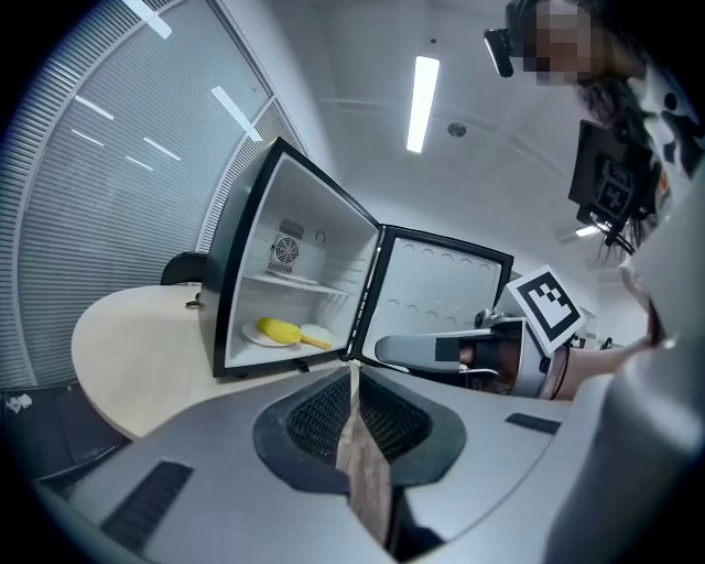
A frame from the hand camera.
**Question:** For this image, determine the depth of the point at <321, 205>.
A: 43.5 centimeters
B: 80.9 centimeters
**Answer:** A

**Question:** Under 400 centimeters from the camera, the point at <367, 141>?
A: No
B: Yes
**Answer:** B

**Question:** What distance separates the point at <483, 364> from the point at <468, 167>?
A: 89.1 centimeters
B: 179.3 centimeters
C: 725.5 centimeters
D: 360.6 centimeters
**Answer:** D

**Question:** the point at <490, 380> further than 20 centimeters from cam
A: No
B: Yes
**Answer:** A

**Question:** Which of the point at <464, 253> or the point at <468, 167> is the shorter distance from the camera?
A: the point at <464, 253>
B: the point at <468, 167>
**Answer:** A

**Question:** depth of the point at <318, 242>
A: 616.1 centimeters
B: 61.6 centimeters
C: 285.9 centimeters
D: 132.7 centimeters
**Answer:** B

